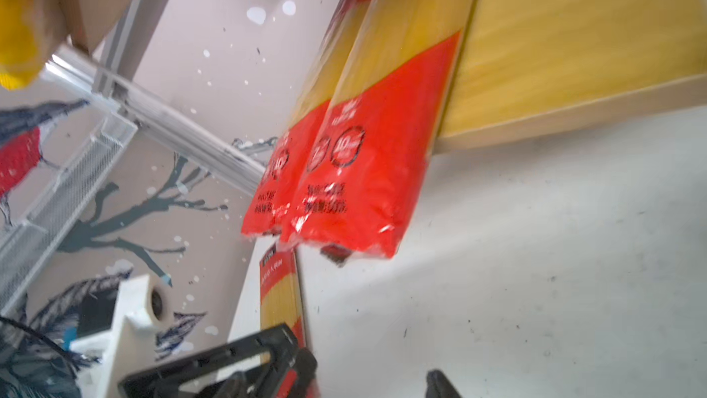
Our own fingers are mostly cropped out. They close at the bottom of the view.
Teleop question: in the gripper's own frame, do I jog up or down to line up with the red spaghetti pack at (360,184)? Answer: Up.
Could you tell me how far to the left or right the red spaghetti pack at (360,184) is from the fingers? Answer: 1.2 cm to the right.
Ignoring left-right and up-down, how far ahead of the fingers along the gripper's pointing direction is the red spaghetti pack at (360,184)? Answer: Roughly 7.1 cm.
